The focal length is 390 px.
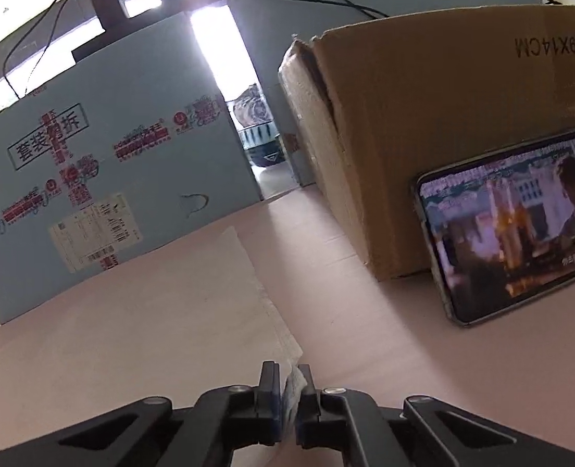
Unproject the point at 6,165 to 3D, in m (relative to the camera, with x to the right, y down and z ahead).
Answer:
(-0.389, -0.107, 0.435)

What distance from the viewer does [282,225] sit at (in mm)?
399

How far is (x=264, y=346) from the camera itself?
214 millimetres

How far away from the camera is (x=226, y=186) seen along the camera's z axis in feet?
1.627

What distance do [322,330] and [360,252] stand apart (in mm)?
59

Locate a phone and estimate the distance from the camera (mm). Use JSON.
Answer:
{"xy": [539, 217], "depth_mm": 163}

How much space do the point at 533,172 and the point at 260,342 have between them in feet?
0.581

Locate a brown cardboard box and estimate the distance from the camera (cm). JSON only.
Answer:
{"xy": [465, 117], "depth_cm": 16.6}

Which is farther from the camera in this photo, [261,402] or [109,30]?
[109,30]

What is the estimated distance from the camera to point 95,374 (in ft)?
0.832

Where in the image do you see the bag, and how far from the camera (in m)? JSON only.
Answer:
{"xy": [179, 316], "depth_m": 0.291}

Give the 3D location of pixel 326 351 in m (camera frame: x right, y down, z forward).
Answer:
(0.020, 0.061, 0.194)

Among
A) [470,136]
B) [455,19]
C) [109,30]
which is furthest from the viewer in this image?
[109,30]

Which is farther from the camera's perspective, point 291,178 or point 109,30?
point 291,178

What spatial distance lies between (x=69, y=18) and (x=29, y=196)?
3427 millimetres

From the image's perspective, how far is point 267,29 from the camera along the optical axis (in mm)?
441

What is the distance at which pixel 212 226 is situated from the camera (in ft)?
1.610

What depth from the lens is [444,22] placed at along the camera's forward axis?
145 millimetres

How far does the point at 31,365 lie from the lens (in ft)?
1.016

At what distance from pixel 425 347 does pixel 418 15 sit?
0.151 meters
